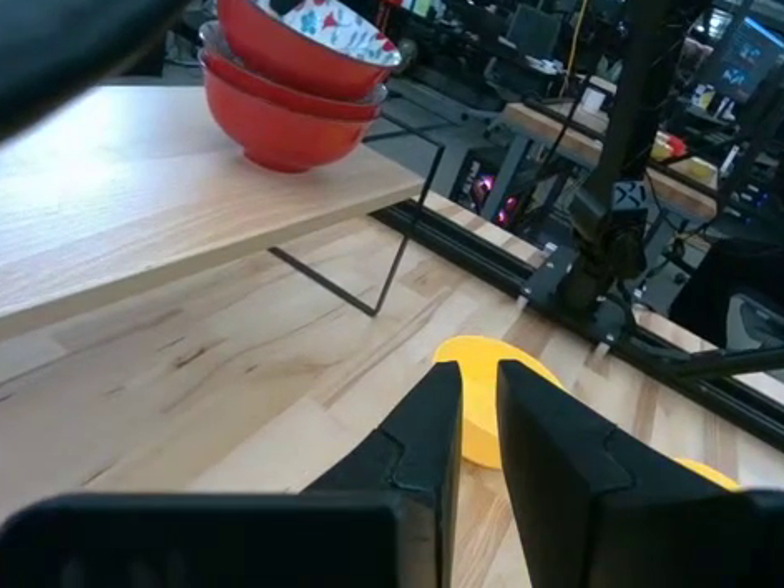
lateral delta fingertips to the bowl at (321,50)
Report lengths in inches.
left by 2.9 inches
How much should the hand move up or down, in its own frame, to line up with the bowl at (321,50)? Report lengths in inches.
up by 3.2 inches
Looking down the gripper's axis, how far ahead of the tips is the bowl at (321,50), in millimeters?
232 millimeters
